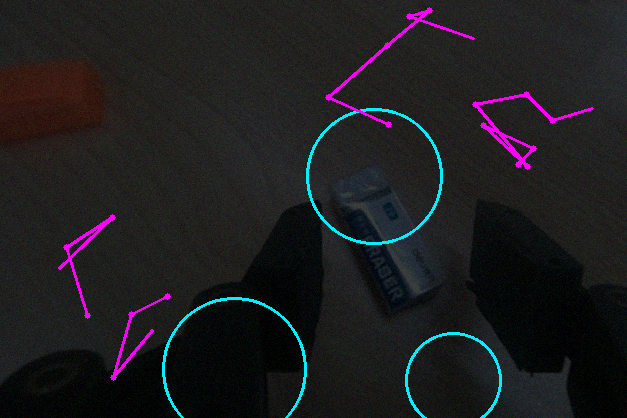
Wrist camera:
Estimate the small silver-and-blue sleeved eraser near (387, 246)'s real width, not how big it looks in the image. about 2 cm
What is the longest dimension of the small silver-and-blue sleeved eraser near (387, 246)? about 4 cm
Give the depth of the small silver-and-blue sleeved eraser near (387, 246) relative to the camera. about 11 cm
